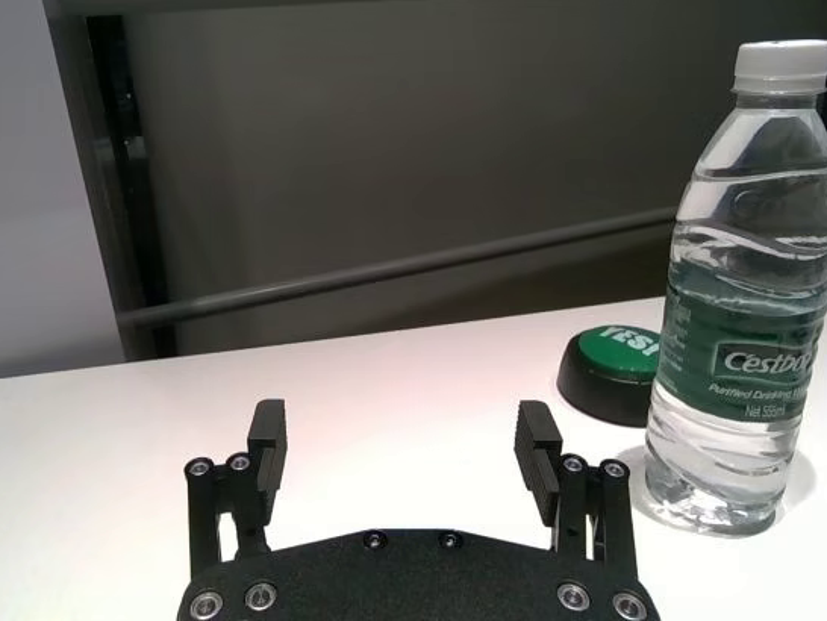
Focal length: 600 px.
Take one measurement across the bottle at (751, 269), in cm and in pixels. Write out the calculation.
True span ≈ 22.0 cm
Endpoints: (708, 530), (789, 42)
Span in pixels = √((789 − 708)² + (530 − 42)²) = 495 px
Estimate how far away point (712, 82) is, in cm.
105.3
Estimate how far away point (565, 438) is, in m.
0.351
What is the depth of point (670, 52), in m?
1.004
